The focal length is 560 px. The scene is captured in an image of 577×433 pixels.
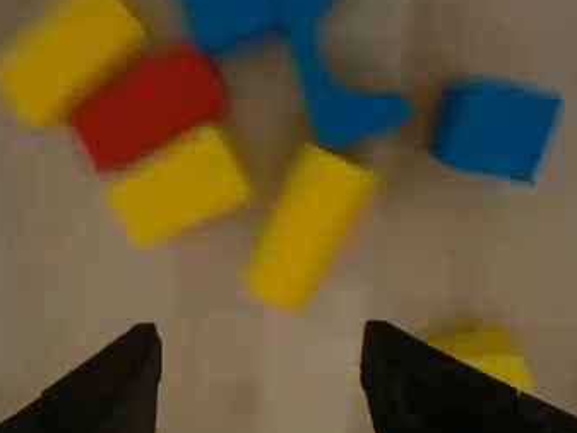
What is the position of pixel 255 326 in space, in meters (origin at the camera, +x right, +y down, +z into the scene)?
(-0.015, 0.049, 0.246)

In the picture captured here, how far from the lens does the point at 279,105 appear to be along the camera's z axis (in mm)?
223

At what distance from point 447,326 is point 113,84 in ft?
0.553

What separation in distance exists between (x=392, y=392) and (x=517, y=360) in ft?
0.482

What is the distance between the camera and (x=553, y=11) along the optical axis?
0.213 meters

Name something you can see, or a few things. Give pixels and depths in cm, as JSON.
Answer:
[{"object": "yellow cylinder", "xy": [309, 228], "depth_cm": 20.5}]

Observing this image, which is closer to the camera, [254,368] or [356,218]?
[356,218]

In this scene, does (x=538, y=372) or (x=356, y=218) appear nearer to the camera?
(x=356, y=218)

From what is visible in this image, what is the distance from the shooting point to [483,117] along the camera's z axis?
0.627ft

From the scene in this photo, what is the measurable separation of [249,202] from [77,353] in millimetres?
112

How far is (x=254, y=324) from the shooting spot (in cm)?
24.5

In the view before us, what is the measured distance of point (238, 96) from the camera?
222mm

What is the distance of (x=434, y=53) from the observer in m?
0.217

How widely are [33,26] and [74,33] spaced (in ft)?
0.055

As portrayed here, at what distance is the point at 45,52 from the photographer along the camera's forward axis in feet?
0.671

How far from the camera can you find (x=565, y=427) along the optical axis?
2.71 inches

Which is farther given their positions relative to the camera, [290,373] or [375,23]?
[290,373]

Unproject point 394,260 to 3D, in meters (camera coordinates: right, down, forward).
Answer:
(0.043, 0.019, 0.236)
